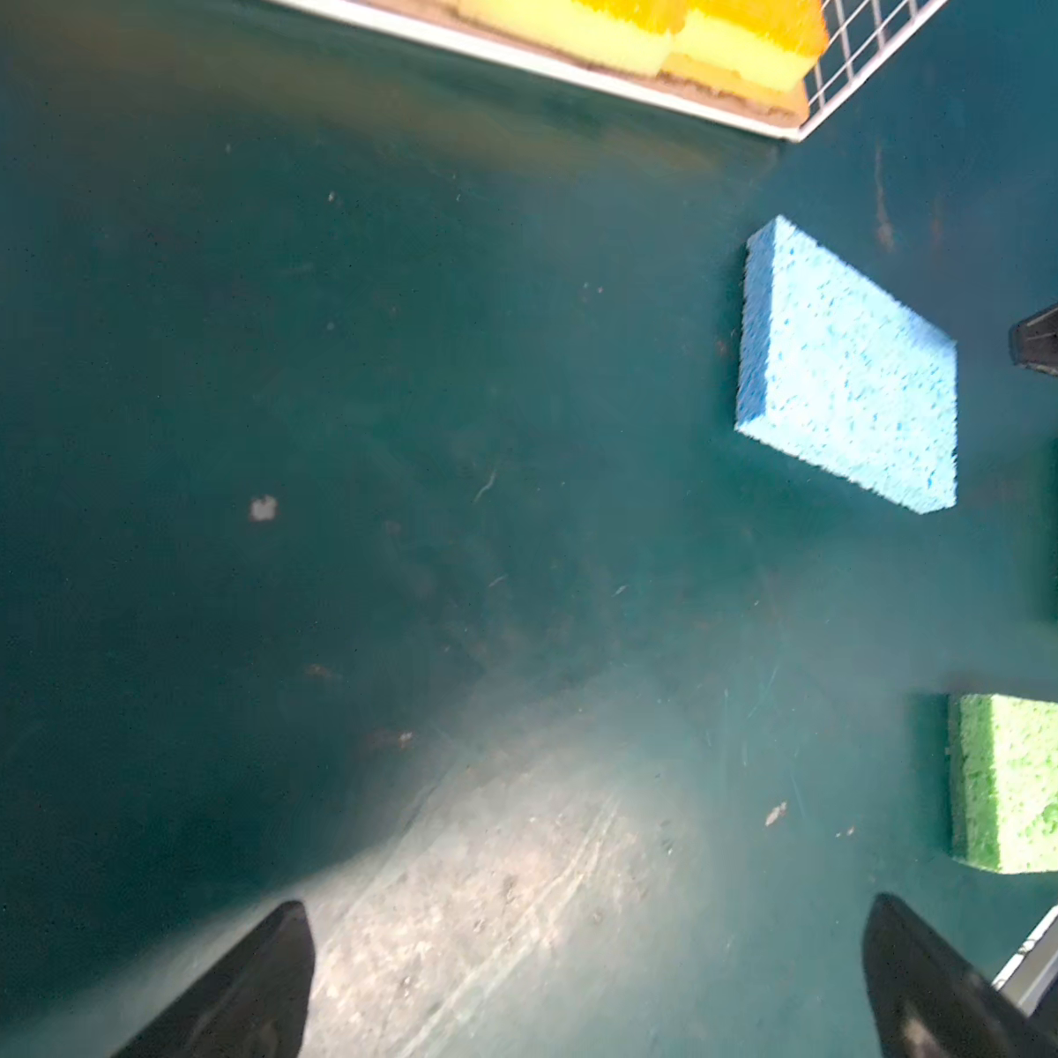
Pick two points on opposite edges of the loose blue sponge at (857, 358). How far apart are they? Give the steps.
Actual size ≈ 8.1 cm
Edge pixels: (810, 464), (887, 293)
Size in pixels = √((887 - 810)² + (464 - 293)²) = 188 px
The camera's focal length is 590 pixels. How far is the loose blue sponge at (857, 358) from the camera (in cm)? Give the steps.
Distance from the camera = focal length · actual size / size in pixels = 590 · 8.1 / 188 = 25.4 cm
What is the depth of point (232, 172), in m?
0.146
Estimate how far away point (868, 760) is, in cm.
24.4
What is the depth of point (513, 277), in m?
0.181
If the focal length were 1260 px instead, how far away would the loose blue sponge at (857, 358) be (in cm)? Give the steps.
Distance from the camera = focal length · actual size / size in pixels = 1260 · 8.1 / 188 = 54.3 cm
